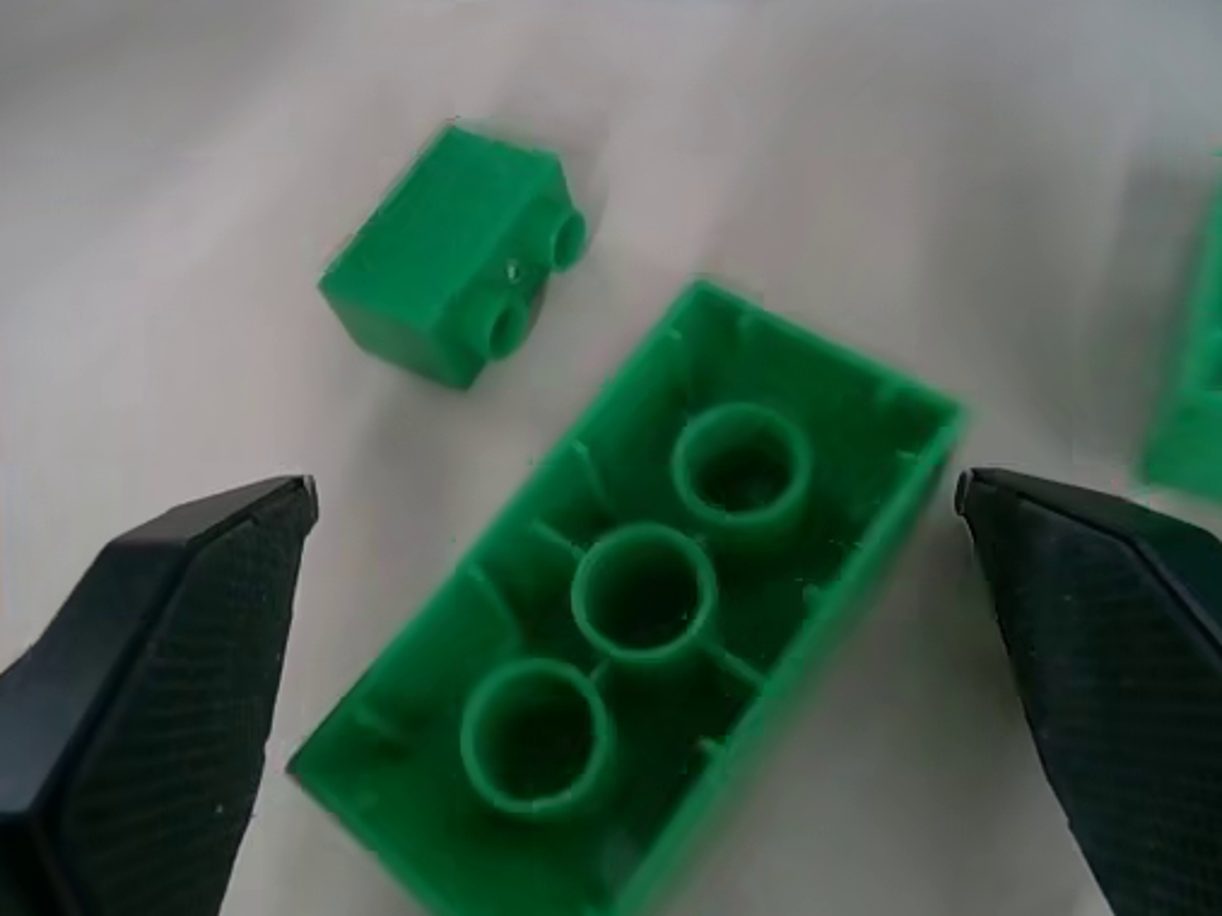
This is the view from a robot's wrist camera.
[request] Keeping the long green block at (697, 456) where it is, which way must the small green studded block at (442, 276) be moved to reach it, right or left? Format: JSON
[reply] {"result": "right"}
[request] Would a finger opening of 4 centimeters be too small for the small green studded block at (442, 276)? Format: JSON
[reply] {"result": false}
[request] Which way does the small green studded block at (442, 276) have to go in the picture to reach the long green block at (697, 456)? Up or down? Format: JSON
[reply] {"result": "down"}
